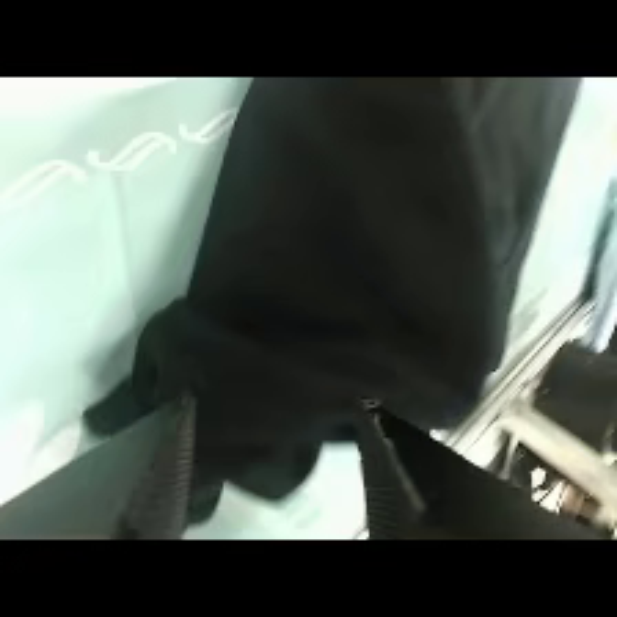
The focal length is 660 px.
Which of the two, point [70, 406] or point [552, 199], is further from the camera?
point [552, 199]
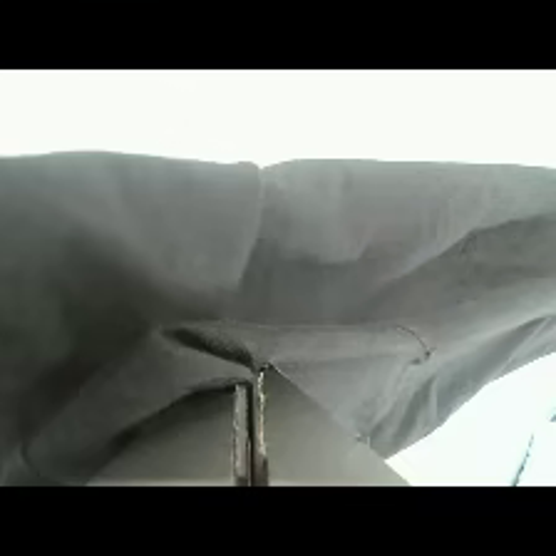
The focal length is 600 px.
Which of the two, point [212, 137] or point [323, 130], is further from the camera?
point [323, 130]
